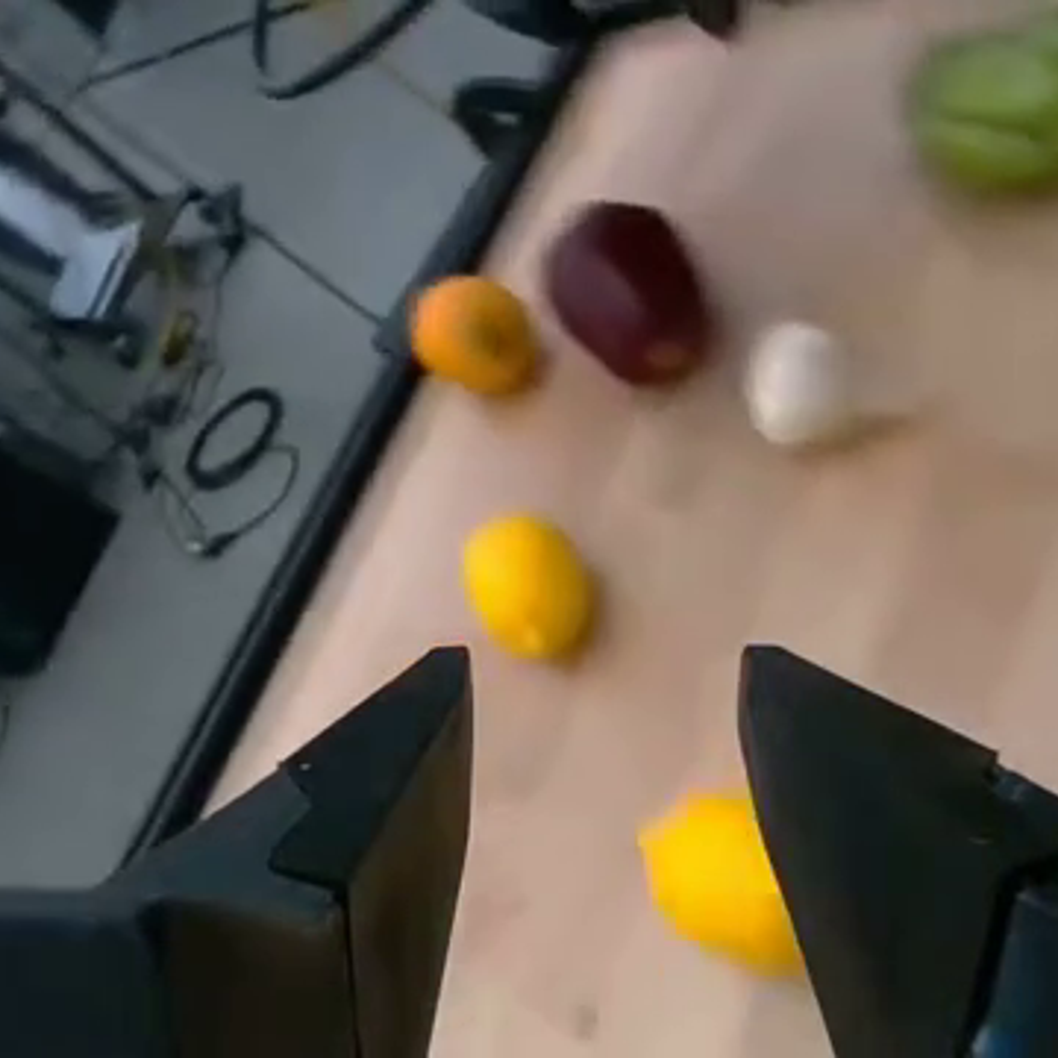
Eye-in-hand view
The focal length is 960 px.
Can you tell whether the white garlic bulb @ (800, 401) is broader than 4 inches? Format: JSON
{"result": false}
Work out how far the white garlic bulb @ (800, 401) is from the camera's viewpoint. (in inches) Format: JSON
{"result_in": 14}
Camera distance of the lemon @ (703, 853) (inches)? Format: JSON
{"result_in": 11}
